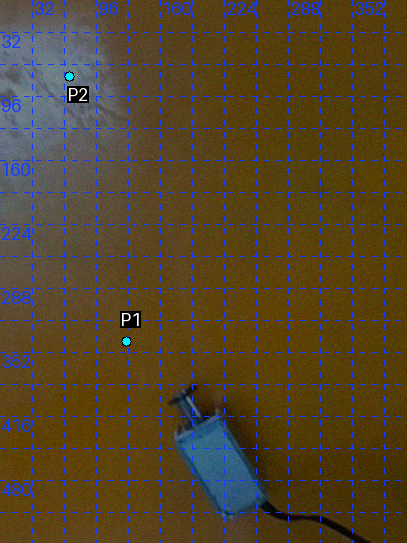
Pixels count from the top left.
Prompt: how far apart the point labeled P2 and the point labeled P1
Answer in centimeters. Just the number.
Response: 5.4

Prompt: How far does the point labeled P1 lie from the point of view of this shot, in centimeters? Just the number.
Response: 14.9

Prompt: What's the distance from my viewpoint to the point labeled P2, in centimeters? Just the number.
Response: 14.2

